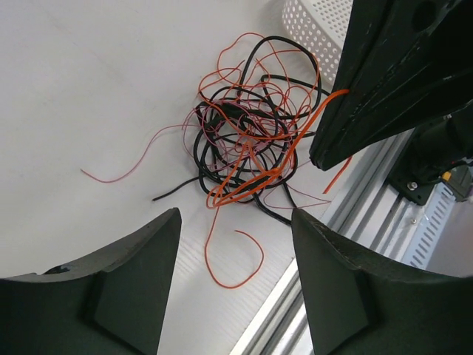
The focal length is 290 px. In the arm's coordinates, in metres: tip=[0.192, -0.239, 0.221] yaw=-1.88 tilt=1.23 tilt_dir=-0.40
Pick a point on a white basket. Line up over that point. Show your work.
White basket: at (315, 24)
Where the gripper would land: (194, 253)
Offset right in the picture ≈ 0.146 m
Offset up in the picture ≈ 0.307 m
Picture right, in the arm's axes = (cos(yaw), sin(yaw)) = (cos(-1.88), sin(-1.88)) = (-0.304, -0.953)
Picture up, in the arm's axes = (-sin(yaw), cos(yaw)) = (0.953, -0.304)
Move = offset right × picture right + offset up × picture up = 0.146 × (-0.304, -0.953) + 0.307 × (0.953, -0.304) = (0.248, -0.232) m
Target = tip + move = (0.192, -0.239) + (0.248, -0.232) = (0.440, -0.471) m
Distance to move = √(0.248² + (-0.232)²) = 0.340 m
Already lined up (within 0.02 m)? 0.340 ≥ 0.02, so no
